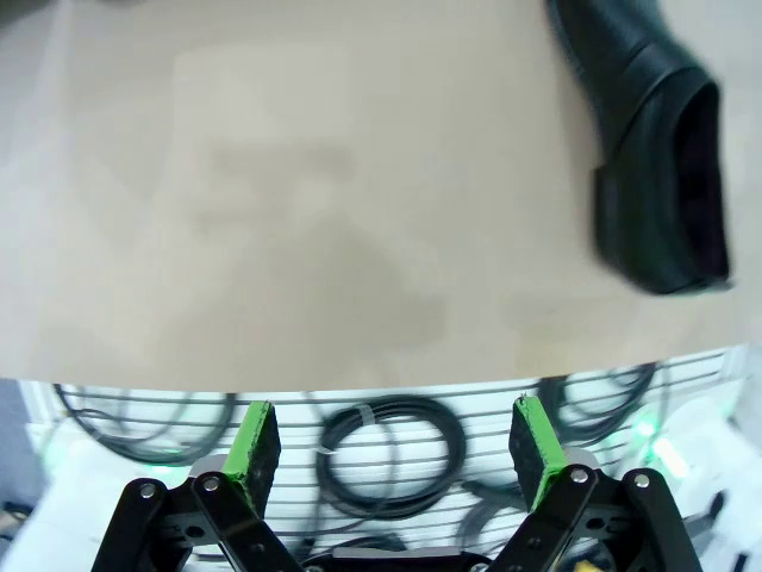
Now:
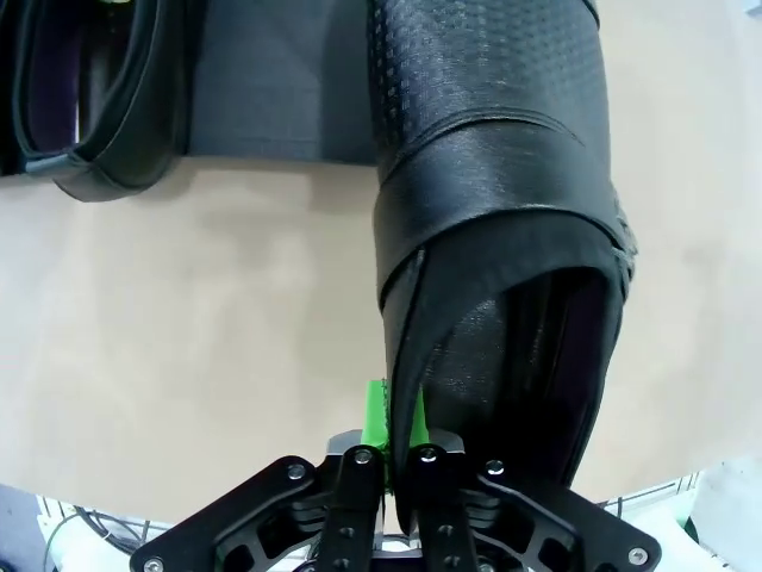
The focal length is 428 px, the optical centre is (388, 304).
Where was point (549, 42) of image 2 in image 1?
out of view
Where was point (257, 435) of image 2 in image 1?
[243, 255]
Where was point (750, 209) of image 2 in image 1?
out of view
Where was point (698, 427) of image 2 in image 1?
[754, 285]
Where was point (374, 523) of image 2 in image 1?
on the gripper
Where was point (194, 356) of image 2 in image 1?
[169, 165]
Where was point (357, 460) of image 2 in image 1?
on the gripper
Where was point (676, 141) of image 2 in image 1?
out of view
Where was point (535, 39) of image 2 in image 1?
out of view
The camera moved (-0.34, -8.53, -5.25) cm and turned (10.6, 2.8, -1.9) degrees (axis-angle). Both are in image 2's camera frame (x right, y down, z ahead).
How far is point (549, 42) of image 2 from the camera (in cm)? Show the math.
Match in image 1: out of view, so can't triangulate
Depth ≈ 11.2 cm
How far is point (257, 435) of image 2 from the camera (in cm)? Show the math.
Match in image 1: (243, 255)
Lens distortion: too large to triangulate
Depth ≈ 30.3 cm
